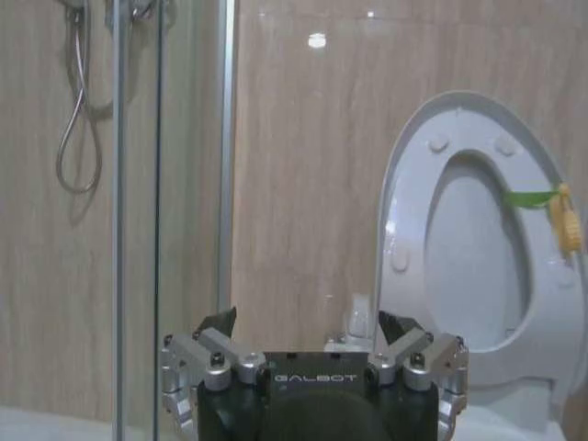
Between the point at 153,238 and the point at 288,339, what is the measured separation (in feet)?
1.790

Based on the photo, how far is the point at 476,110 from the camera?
2.084 ft

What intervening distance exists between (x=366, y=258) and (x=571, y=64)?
2.327ft

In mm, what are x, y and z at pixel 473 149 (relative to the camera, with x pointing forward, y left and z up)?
(612, -370, 119)

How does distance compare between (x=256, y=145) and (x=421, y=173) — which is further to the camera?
(x=256, y=145)

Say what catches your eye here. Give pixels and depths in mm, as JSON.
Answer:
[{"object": "raised lid", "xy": [413, 193], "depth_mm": 605}]

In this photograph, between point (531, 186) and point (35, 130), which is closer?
point (531, 186)

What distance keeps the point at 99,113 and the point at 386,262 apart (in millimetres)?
939

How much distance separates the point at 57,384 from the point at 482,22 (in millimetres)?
1555

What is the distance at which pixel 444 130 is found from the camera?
626 millimetres

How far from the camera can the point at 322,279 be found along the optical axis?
3.122 feet

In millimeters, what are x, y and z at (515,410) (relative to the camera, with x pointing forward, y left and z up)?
(598, -449, -281)

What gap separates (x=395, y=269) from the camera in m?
0.578

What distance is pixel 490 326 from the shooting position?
2.025 ft

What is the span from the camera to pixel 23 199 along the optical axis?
38.33 inches

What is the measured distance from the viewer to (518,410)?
0.597 metres

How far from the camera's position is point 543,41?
835mm

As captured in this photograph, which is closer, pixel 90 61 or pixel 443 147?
pixel 443 147
